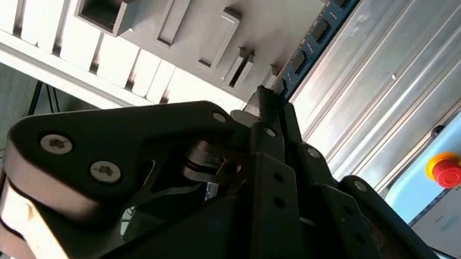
How much jaw opening does the red stop button require? In cm, please. Reply in plain English. -> About 2.7 cm.
the depth at the red stop button? In cm, please. Reply in plain English. -> About 33.6 cm from the camera.
